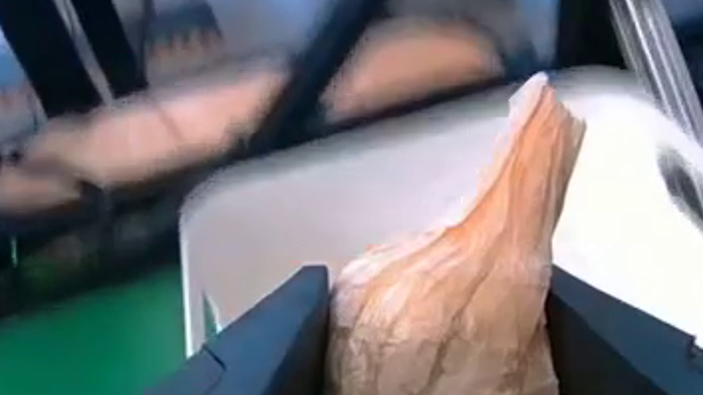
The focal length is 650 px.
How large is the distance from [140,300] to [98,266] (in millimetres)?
30

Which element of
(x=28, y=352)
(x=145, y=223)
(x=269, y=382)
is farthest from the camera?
(x=145, y=223)

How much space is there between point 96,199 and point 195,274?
164 millimetres

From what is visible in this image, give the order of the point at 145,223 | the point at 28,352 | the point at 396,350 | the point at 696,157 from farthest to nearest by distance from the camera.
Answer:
the point at 145,223 > the point at 28,352 > the point at 696,157 > the point at 396,350

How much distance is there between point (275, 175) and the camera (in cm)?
27.2

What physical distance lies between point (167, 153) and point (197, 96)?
2.74 inches

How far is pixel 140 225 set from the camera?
1.175 feet

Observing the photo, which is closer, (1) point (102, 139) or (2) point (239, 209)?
(2) point (239, 209)

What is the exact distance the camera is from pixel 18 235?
34.7cm

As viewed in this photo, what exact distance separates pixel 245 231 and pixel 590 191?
0.496 feet

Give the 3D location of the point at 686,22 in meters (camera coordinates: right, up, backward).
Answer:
(0.237, 0.124, -0.445)

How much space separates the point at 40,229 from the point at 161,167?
77 mm

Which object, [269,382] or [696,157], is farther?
[696,157]

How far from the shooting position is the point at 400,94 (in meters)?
0.401

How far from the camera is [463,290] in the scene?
98 millimetres

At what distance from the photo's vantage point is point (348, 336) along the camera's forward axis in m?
0.098

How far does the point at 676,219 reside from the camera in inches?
10.26

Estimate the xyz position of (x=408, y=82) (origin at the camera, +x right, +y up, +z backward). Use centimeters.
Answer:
(3.8, 7.7, -43.1)

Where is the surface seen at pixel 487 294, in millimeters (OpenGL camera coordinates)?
(21, -15, -98)

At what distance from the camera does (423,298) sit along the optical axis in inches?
3.86

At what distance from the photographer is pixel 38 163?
0.397 metres

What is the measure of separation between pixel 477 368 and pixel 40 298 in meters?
0.311

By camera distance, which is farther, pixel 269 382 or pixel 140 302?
pixel 140 302
